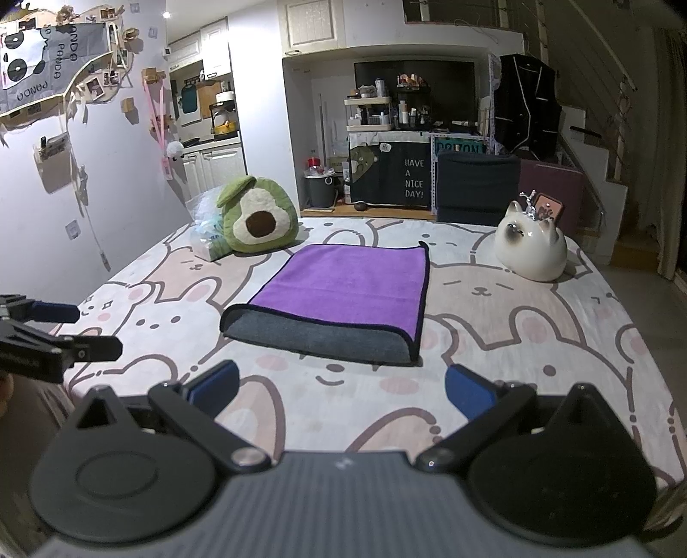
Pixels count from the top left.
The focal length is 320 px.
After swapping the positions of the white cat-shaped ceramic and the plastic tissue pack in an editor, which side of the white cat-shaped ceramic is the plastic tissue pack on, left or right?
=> Right
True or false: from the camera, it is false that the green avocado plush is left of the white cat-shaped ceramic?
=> False
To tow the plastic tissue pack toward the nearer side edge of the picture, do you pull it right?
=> No
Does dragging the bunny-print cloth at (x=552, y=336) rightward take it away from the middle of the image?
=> Yes
